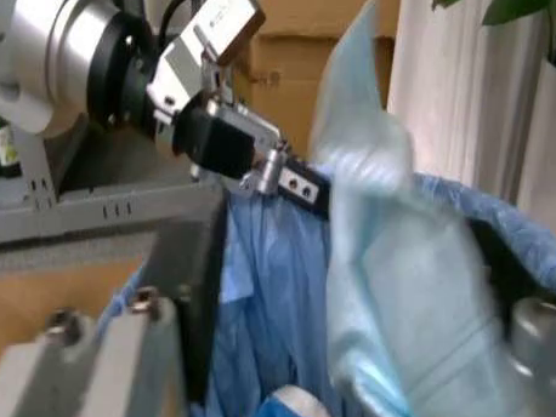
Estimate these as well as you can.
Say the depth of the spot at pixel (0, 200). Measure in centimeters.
Approx. 97.4cm.

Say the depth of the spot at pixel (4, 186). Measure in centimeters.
Approx. 102.2cm.

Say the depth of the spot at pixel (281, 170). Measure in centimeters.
Approx. 27.5cm.

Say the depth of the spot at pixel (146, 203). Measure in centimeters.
Approx. 102.2cm.

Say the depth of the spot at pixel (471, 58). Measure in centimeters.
Approx. 68.9cm.

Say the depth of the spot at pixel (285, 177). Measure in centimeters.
Approx. 27.6cm.

